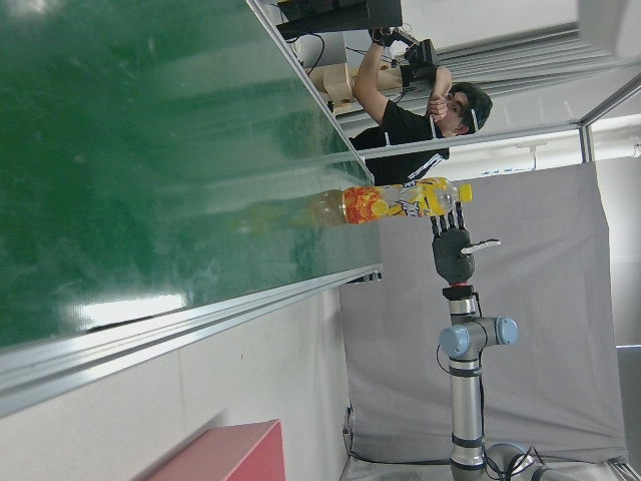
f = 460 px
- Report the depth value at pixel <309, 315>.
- roughly 127.6 cm
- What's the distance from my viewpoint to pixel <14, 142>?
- roughly 14.8 cm
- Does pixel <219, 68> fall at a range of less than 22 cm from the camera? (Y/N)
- N
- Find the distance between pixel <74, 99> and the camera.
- roughly 17.6 cm
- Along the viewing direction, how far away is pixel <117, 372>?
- roughly 18.8 cm
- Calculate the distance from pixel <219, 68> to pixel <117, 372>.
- roughly 22.1 cm
